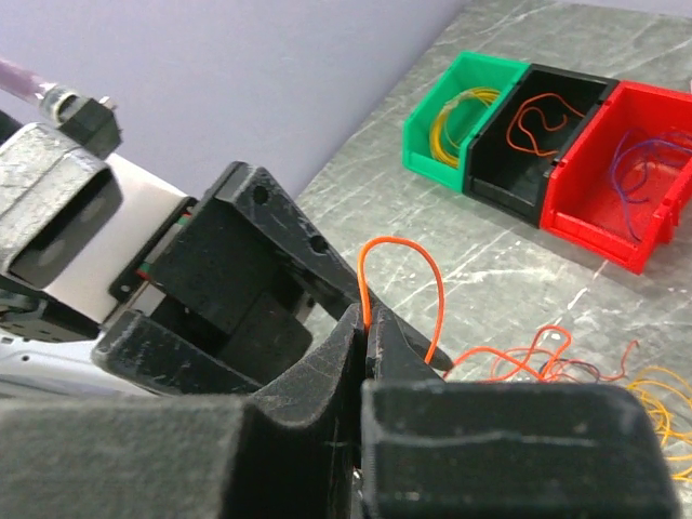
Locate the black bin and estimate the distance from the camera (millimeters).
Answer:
[503,195], 551 millimeters

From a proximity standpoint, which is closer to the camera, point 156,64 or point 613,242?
point 613,242

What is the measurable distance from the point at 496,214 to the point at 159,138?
0.49 m

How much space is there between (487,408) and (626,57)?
728 millimetres

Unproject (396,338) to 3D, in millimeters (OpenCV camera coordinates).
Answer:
(12, 18, 108)

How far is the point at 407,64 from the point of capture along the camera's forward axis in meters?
0.86

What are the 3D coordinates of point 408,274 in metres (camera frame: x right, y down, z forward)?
(0.085, 0.020, 0.632)

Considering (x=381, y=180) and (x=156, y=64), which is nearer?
(x=156, y=64)

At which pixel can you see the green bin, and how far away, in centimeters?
(430,162), 64.2 centimeters

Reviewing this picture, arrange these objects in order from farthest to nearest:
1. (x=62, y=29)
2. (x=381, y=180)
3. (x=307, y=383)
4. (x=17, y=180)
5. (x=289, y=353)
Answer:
1. (x=381, y=180)
2. (x=62, y=29)
3. (x=289, y=353)
4. (x=17, y=180)
5. (x=307, y=383)

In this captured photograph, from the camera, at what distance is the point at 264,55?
2.373ft

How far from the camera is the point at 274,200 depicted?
0.646 ft

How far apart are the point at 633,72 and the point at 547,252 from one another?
0.916ft

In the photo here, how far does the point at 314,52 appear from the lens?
0.76 m

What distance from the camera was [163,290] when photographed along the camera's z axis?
7.28 inches

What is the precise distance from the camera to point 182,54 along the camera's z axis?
26.16 inches

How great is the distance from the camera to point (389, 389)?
0.110 ft

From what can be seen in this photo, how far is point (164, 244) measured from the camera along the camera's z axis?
0.19 m

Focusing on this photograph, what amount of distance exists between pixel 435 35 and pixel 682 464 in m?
0.78
